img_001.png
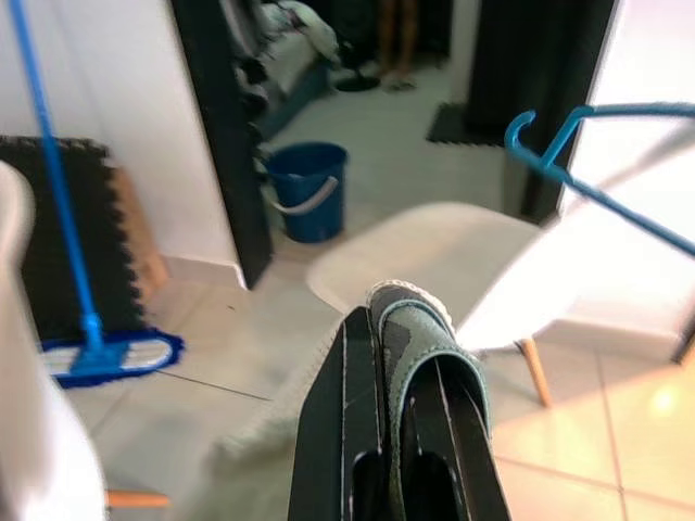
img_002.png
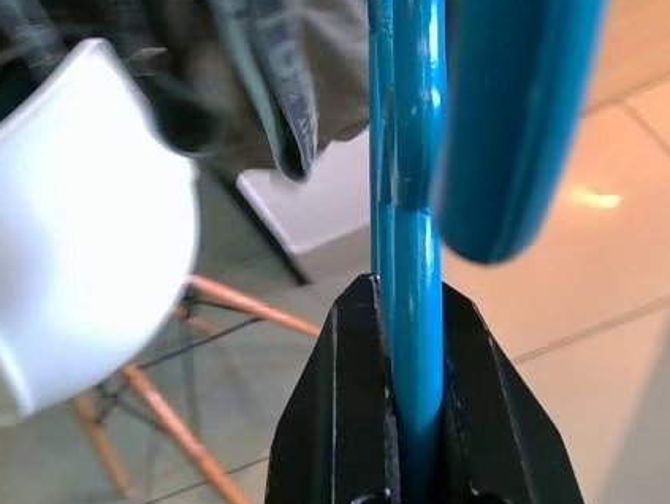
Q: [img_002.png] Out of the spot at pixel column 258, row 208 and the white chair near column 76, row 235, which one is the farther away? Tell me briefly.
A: The spot at pixel column 258, row 208, it's more distant.
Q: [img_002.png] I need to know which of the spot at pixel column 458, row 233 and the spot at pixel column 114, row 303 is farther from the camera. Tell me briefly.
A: The spot at pixel column 114, row 303 is more distant.
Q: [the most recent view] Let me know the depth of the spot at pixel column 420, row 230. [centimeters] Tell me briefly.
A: Around 7 centimeters.
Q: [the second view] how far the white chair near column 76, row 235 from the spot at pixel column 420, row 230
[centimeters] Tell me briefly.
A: I'd say 69 centimeters.
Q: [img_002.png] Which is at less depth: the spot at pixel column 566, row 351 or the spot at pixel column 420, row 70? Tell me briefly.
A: The spot at pixel column 420, row 70.
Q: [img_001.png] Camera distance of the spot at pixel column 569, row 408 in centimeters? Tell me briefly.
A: It's roughly 94 centimeters from the lens.
